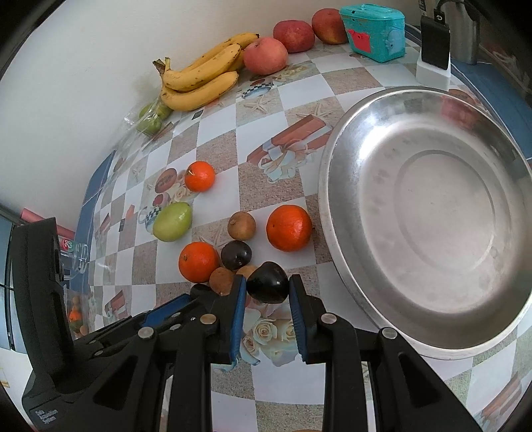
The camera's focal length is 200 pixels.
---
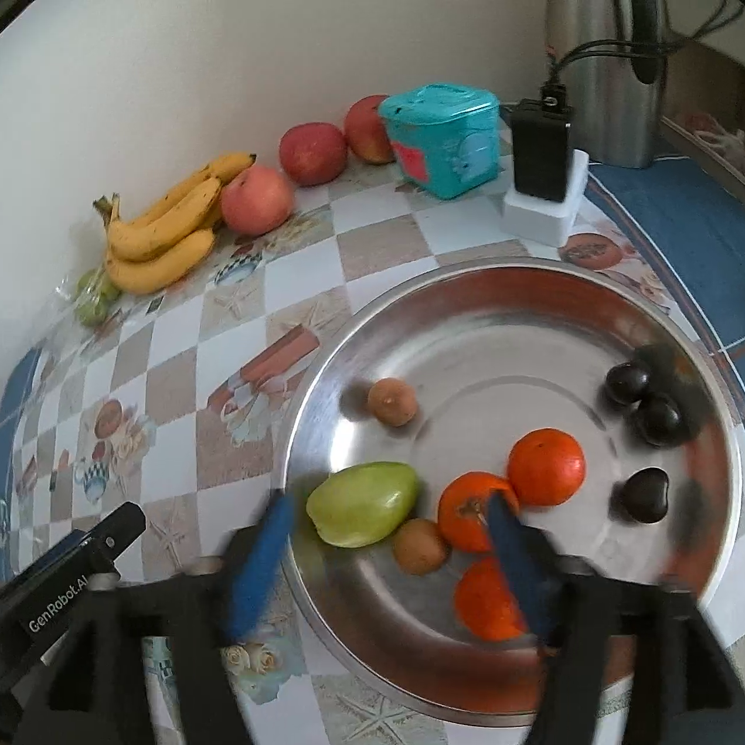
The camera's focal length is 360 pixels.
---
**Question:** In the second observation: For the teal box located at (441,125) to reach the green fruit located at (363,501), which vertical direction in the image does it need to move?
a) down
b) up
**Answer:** a)

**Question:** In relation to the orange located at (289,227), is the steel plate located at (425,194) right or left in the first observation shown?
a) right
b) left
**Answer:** a)

